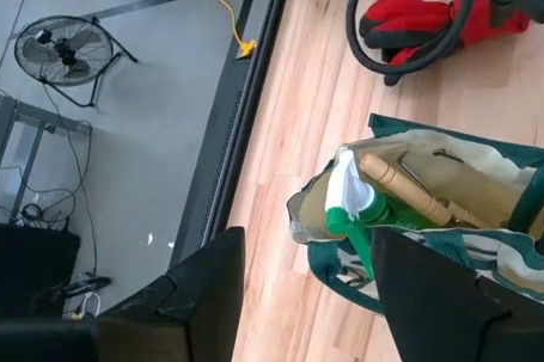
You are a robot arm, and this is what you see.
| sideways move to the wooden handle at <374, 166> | Right 2.4 inches |
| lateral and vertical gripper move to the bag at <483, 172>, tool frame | Right 5.5 inches; down 1.4 inches |
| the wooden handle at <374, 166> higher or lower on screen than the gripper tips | Higher |
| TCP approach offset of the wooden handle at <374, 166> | 6.8 inches |
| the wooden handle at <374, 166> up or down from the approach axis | Down |
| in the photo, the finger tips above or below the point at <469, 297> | Above |
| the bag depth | 11.0 inches |
